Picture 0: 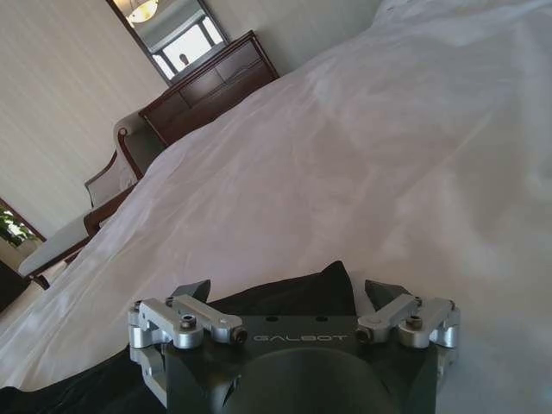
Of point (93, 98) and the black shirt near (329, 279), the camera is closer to the black shirt near (329, 279).
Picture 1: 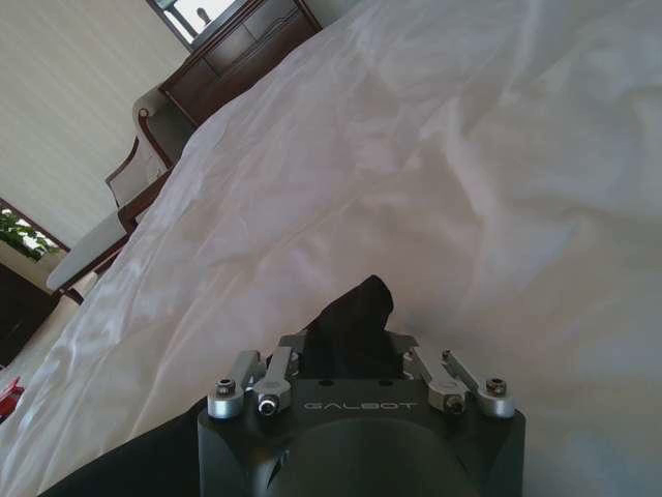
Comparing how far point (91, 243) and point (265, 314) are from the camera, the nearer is point (265, 314).
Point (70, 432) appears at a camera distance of 0.36 m.
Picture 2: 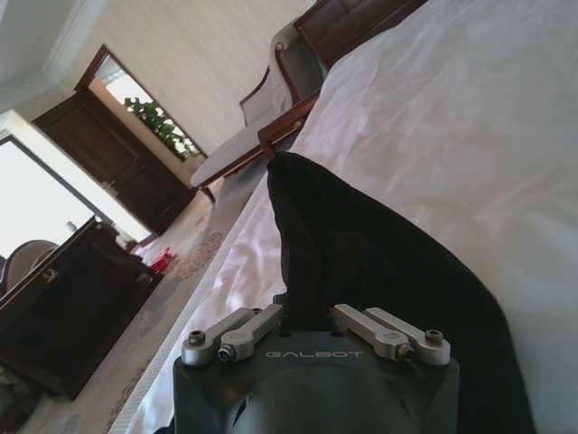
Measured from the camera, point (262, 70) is 3.65 m away.
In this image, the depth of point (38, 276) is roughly 2.57 m.
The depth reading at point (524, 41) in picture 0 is 0.34 m.
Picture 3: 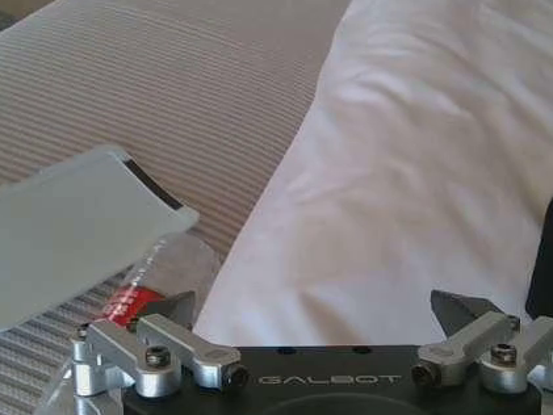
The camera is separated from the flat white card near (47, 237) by 0.45 m.
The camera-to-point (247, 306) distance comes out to 0.27 m.
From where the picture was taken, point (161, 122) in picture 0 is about 2.86 m away.
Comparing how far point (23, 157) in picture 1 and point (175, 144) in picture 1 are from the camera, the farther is point (23, 157) in picture 1.
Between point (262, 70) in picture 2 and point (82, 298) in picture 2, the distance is 2.71 m.
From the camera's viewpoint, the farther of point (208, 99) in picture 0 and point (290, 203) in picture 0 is point (208, 99) in picture 0.
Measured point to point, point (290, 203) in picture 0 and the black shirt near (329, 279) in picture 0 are 0.14 m apart.
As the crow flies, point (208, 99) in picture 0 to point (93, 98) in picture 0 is 1.29 m.
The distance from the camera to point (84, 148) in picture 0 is 3.45 m.
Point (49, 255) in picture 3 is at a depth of 0.43 m.
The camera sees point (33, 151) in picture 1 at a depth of 3.54 m.
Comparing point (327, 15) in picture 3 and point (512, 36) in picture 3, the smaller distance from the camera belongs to point (512, 36) in picture 3.
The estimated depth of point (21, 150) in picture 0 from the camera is 3.46 m.
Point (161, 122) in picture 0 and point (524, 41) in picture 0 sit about 2.84 m from each other.
